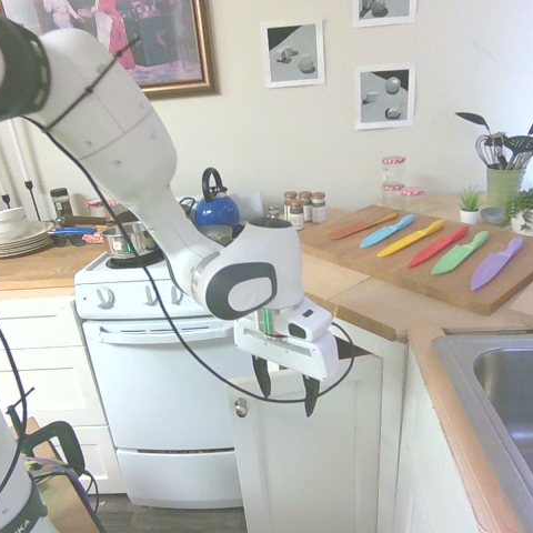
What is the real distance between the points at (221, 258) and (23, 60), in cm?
32.7
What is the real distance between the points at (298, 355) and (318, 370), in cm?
4.0
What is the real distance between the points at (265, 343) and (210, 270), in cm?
20.5
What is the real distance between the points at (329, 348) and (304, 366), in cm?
6.0
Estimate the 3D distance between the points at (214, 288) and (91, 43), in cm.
31.5
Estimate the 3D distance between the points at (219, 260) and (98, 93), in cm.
26.0
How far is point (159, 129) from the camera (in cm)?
48.9
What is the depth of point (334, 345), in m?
0.685
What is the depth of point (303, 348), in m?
0.695
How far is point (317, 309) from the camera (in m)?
0.693
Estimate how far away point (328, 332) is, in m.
0.684
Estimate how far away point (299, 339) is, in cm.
67.6
